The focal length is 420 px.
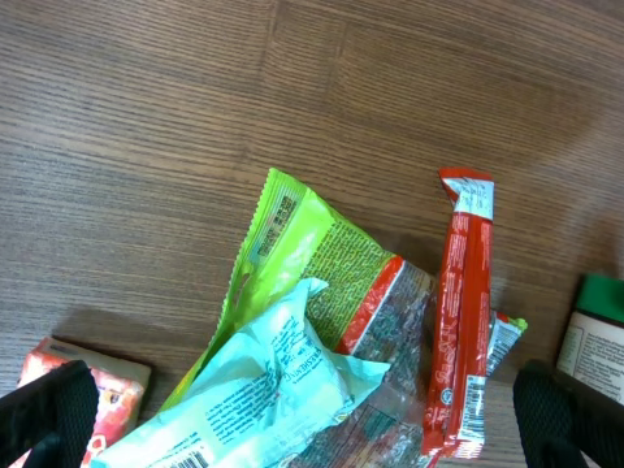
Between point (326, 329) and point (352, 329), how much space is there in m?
0.014

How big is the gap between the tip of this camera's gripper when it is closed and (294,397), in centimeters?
8.9

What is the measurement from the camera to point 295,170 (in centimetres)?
22.2

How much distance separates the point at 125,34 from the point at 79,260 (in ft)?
0.361

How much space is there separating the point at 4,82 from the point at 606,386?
334 mm

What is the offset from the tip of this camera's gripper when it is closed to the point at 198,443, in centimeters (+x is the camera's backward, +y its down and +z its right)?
(-7.7, 5.3, -4.5)

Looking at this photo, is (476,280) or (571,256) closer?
(476,280)

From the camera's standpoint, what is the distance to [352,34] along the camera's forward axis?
0.222m

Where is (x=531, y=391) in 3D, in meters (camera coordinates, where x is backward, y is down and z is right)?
(-0.090, 0.034, 0.047)

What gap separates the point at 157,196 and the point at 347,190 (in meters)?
0.098

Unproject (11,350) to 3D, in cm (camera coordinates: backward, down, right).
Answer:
(-20.0, 5.6, -14.5)

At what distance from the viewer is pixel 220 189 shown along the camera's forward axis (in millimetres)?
214

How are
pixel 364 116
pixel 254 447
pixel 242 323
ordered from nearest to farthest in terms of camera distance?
pixel 254 447
pixel 242 323
pixel 364 116

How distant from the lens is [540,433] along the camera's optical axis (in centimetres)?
8.6

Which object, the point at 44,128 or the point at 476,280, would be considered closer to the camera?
the point at 44,128

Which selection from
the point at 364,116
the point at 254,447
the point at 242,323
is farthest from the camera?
the point at 364,116

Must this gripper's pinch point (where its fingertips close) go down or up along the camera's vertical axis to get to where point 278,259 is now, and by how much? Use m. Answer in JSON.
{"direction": "up", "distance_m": 0.021}

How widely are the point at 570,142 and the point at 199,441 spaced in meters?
0.264

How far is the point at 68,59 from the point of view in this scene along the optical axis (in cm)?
19.3

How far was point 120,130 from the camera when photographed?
20.1 cm

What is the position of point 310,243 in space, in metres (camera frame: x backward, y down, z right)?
(-0.211, 0.005, -0.001)

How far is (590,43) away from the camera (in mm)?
255

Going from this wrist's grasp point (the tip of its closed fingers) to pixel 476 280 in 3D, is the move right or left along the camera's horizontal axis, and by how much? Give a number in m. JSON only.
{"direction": "right", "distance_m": 0.088}

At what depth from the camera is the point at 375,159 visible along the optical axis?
23.1 centimetres

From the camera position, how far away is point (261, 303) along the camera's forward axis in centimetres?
21.0

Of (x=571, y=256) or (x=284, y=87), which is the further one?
(x=571, y=256)

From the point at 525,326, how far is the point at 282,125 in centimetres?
17.9
